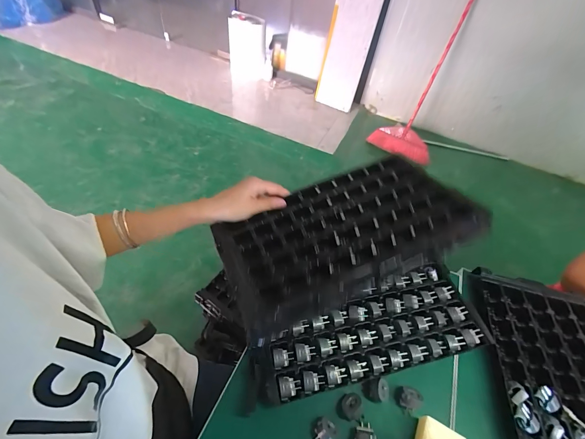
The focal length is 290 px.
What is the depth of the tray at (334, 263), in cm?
42.1
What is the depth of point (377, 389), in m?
0.389
